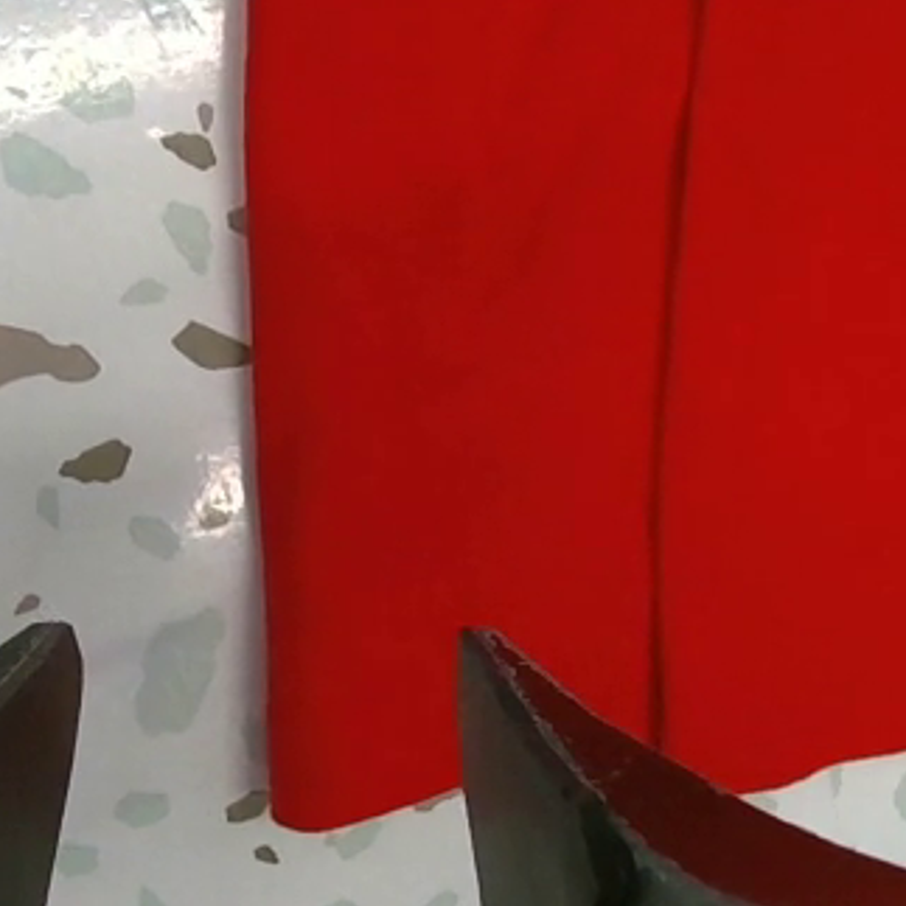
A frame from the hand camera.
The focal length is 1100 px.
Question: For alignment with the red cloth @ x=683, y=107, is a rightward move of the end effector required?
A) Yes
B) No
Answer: A) Yes

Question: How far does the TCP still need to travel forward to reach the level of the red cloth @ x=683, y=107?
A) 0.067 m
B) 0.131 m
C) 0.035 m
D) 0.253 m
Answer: B) 0.131 m

